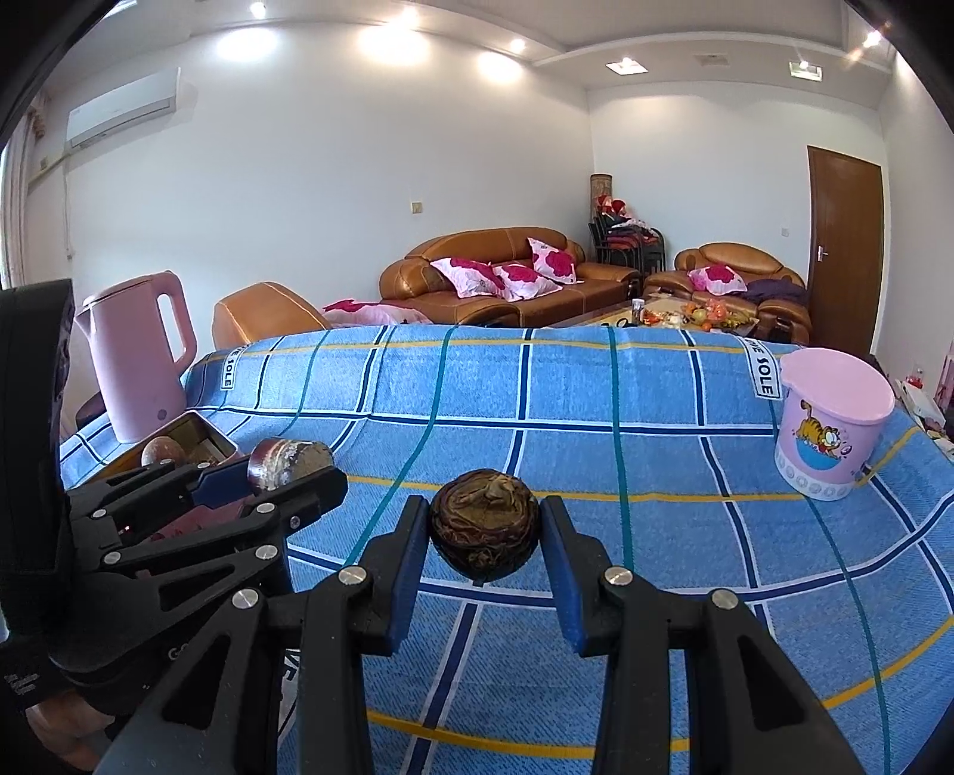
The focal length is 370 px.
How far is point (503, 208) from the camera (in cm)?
296.4
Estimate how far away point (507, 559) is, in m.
0.106
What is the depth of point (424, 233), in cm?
257.3
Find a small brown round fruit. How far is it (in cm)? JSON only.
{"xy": [485, 515], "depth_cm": 10.9}
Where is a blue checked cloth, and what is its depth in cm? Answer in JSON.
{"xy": [650, 431], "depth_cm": 27.8}
